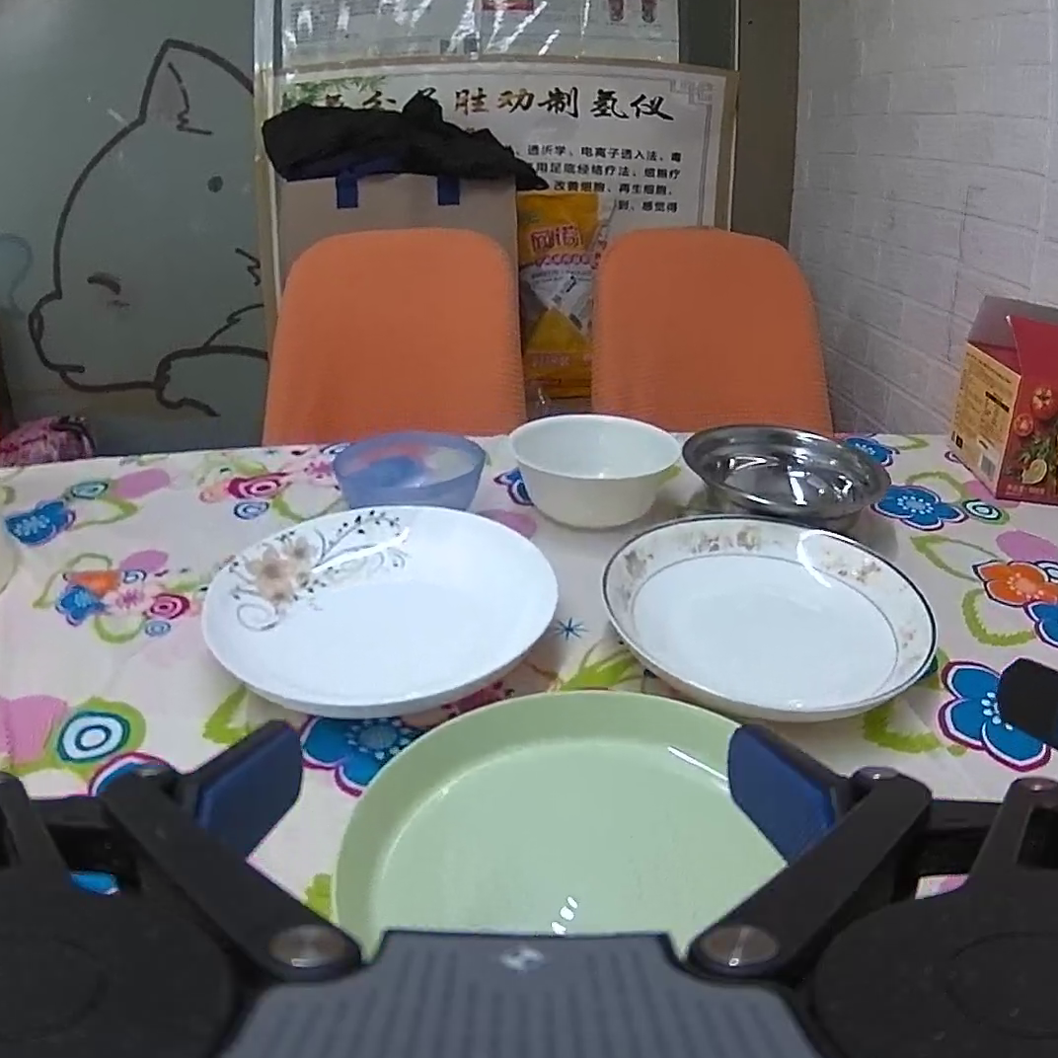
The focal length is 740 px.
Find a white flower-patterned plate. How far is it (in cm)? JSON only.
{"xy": [376, 611], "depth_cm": 39.0}
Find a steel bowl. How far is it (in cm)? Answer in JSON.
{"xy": [782, 473], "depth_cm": 50.3}
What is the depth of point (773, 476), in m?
0.501
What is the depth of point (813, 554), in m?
0.412
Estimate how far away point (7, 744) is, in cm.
28.1
